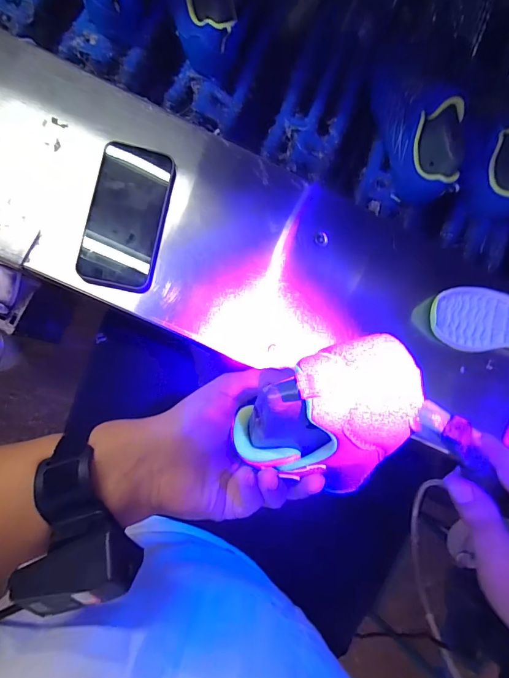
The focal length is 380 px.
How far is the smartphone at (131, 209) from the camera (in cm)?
42.5
